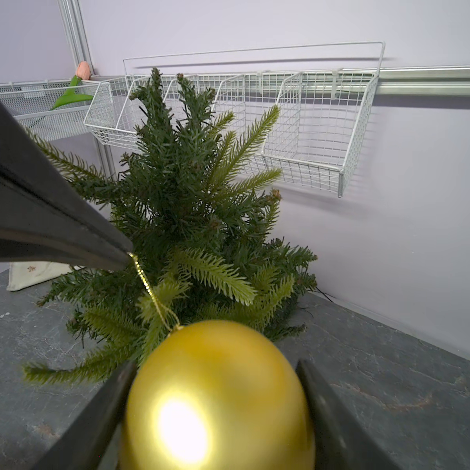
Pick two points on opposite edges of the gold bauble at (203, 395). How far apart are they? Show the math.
Physical span ~ 5.1 cm
Edge pixels: (129, 395), (304, 395)
Apparent span = 304 - 129 = 175 px
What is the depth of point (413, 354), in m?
0.443
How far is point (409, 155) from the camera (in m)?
0.398
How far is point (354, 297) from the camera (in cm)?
54.5
